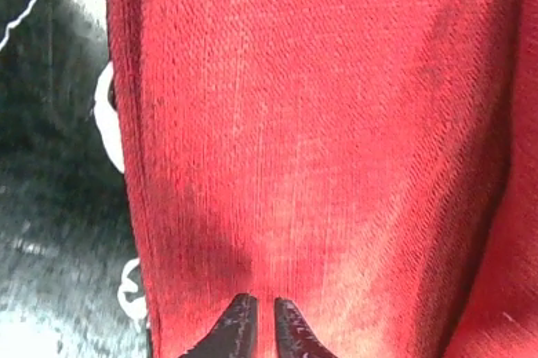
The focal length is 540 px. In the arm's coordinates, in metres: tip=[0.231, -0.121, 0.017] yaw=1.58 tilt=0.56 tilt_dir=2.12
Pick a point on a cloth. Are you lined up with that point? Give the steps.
Cloth: at (421, 123)
Where the gripper would land: (262, 300)
Offset right in the image ≈ 0.053 m
Offset up in the image ≈ 0.043 m
Image right, in the arm's axes = (cos(yaw), sin(yaw)) = (cos(1.58), sin(1.58)) = (-0.009, 1.000)
Image up, in the arm's axes = (-sin(yaw), cos(yaw)) = (-1.000, -0.009)
Move = offset right · image right + offset up · image up = 0.053 · (-0.009, 1.000) + 0.043 · (-1.000, -0.009) = (-0.043, 0.053) m
Target = tip + move = (0.231, -0.121) + (-0.043, 0.053) = (0.188, -0.068) m
Length of the move = √((-0.043)² + 0.053²) = 0.068 m
Lined up (within 0.02 m)? 0.068 ≥ 0.02, so no
